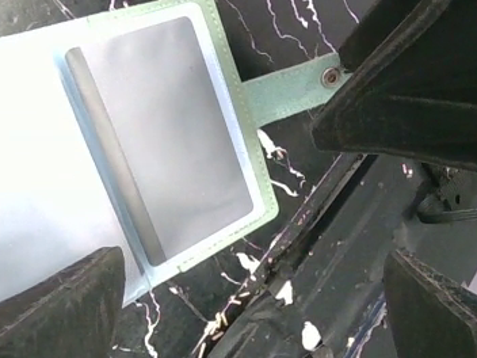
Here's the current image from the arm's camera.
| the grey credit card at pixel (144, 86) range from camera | 20.0 centimeters. |
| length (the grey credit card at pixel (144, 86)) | 8.5 centimeters. |
